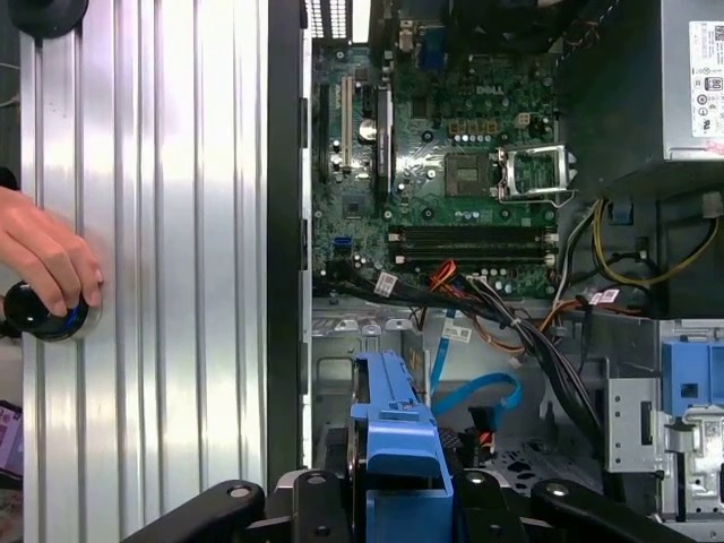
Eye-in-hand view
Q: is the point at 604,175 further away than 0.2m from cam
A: Yes.
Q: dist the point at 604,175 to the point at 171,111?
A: 40.3cm.
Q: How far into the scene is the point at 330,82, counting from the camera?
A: 43.0cm.
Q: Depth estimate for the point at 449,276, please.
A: 36.7cm.
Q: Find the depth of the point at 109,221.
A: 44.1cm.
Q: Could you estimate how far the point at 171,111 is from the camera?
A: 44.3cm.
